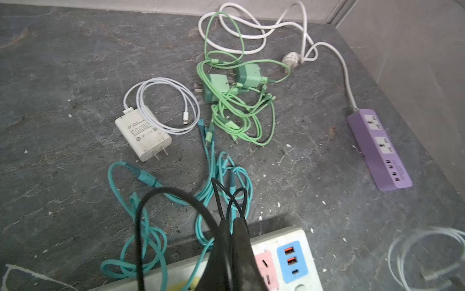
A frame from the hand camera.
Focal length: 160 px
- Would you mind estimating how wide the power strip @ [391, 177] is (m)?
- 0.058 meters wide.
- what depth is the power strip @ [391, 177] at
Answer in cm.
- About 29.6 centimeters from the camera.
